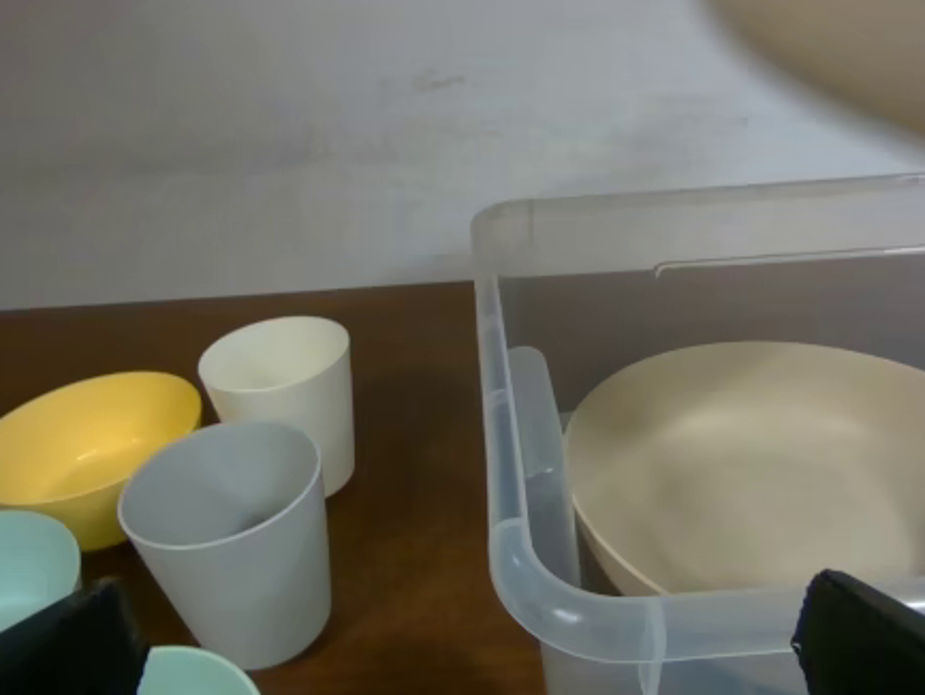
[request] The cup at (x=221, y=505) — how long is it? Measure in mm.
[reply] About 99 mm.
